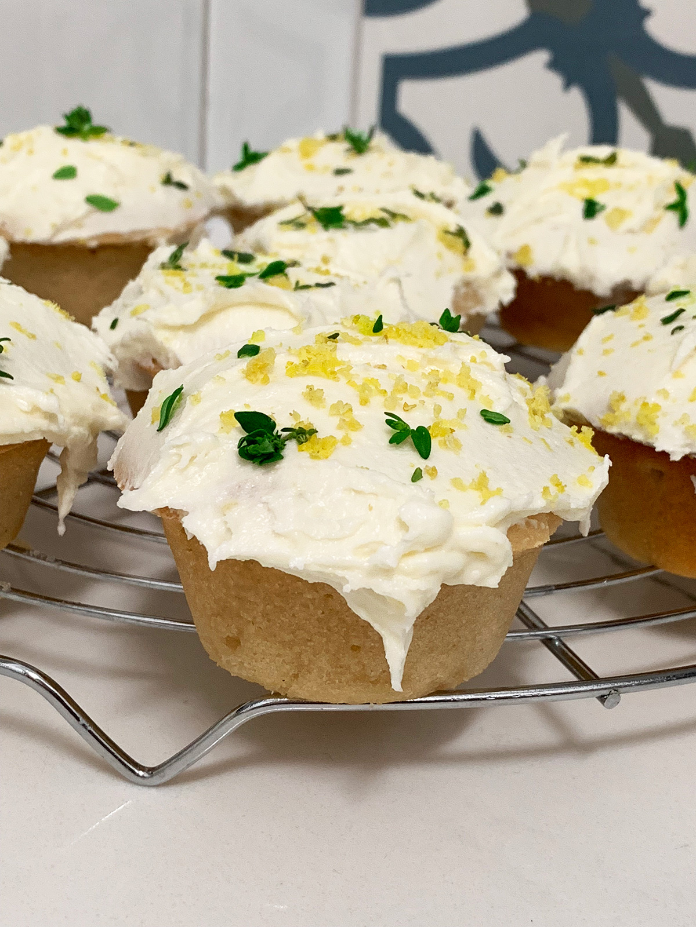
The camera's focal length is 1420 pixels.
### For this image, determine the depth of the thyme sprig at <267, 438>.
221 mm.

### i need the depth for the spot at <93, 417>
262 mm.

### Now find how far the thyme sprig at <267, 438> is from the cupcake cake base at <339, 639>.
35 mm.

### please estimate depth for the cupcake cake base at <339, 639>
227 mm.

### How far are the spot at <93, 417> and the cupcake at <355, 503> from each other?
70 mm.

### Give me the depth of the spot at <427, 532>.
209 mm.

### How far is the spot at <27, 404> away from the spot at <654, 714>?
125 mm.

